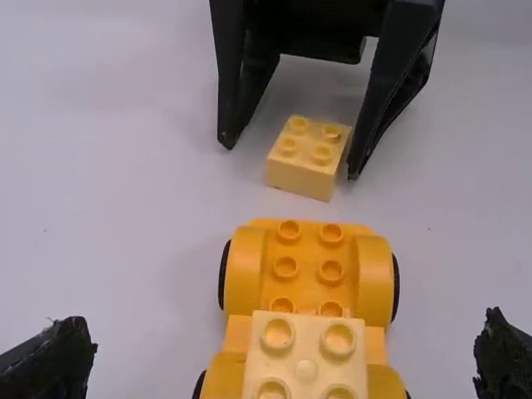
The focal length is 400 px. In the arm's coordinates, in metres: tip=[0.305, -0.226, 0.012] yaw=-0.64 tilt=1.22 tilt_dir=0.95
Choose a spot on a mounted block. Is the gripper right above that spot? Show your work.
Mounted block: at (306, 370)
Spot straight below the gripper: (284, 358)
Offset right in the picture ≈ 0.006 m
Offset up in the picture ≈ -0.003 m
Picture right, in the arm's axes = (cos(yaw), sin(yaw)) = (cos(-0.64), sin(-0.64)) = (0.802, -0.597)
Picture up, in the arm's axes = (-sin(yaw), cos(yaw)) = (0.597, 0.802)
Move = offset right * picture right + offset up * picture up = 0.006 * (0.802, -0.597) + (-0.003) * (0.597, 0.802) = (0.003, -0.006) m
New position = tip + move = (0.305, -0.226) + (0.003, -0.006) = (0.308, -0.232) m
Length of the move = sqrt(0.003^2 + (-0.006)^2) = 0.007 m
Lined up (within 0.02 m)? 0.007 < 0.02, so yes
